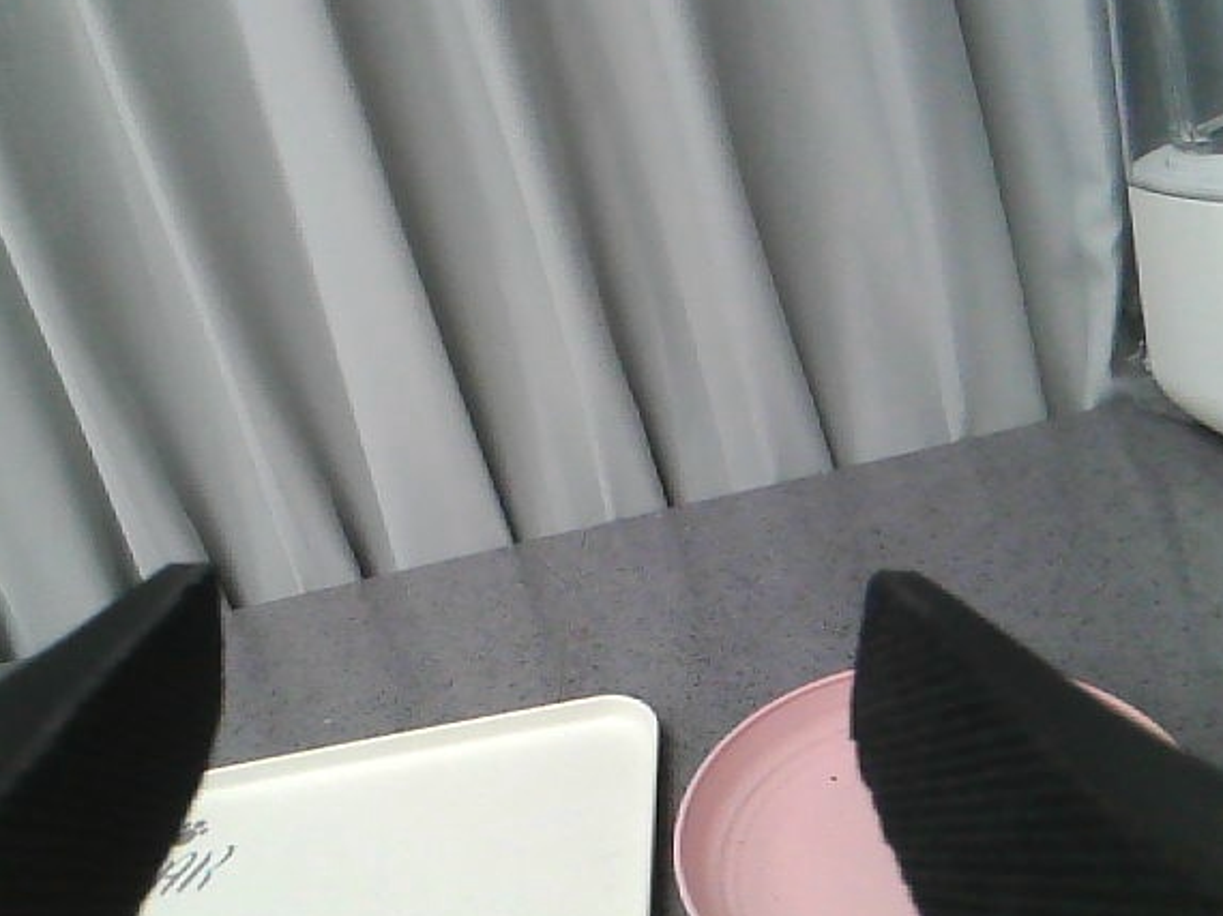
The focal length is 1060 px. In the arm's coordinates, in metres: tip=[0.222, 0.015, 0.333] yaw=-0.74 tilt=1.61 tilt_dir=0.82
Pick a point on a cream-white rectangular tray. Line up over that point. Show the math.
Cream-white rectangular tray: pixel (496, 820)
Where the gripper would land: below the image
Gap right in the image ≈ -0.107 m
Gap up in the image ≈ 0.322 m
Image right, in the arm's axes = (cos(yaw), sin(yaw)) = (cos(-0.74), sin(-0.74)) = (0.738, -0.674)
Image up, in the arm's axes = (-sin(yaw), cos(yaw)) = (0.674, 0.738)
Move = gap right · image right + gap up · image up = -0.107 · (0.738, -0.674) + 0.322 · (0.674, 0.738) = (0.138, 0.310) m
Goal = tip + move = (0.222, 0.015) + (0.138, 0.310) = (0.360, 0.325) m
Distance to move = √(0.138² + 0.310²) = 0.339 m
Lined up before moving (within 0.02 m)? 0.339 ≥ 0.02, so no
